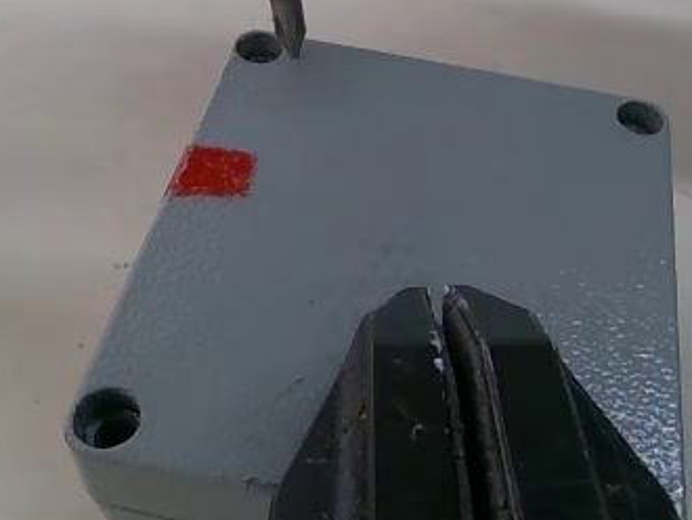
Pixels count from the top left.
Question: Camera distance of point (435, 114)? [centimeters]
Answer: Close to 12.8 centimeters.

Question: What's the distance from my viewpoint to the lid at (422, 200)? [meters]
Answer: Its depth is about 0.117 meters.

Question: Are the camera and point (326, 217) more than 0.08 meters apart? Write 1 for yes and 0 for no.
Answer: 1

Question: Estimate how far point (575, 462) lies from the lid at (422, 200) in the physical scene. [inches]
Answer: They're about 2.3 inches apart.

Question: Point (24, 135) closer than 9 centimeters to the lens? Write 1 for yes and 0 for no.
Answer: 0

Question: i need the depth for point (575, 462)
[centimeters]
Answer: 6.6 centimeters, roughly.

